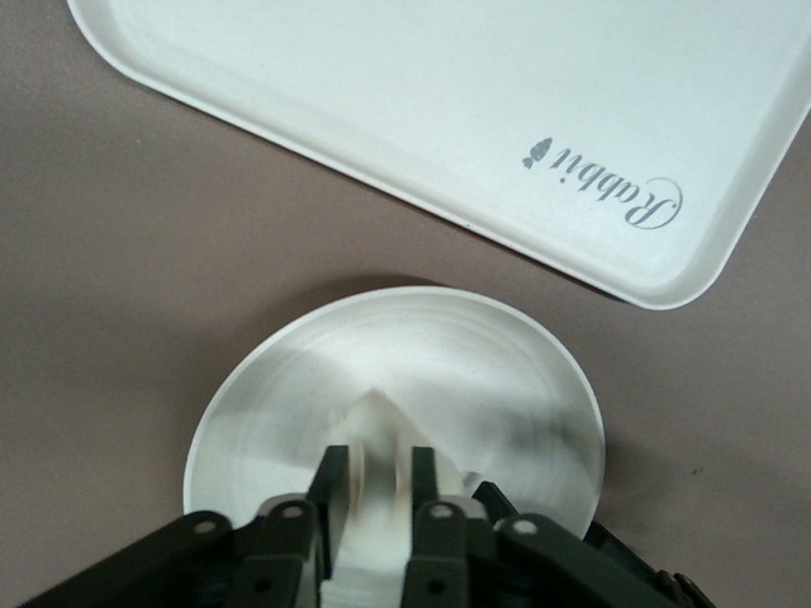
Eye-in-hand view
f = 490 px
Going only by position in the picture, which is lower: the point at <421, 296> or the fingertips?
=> the fingertips
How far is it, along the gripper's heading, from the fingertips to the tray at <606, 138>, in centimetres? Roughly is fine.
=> 7 centimetres
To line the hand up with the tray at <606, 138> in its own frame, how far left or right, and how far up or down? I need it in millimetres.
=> right 101 millimetres, up 135 millimetres
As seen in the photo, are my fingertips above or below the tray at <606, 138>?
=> below
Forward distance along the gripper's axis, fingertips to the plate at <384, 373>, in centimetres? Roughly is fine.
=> 7 centimetres
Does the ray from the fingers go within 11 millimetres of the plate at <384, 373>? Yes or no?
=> no
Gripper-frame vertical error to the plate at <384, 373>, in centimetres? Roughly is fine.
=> up 3 centimetres
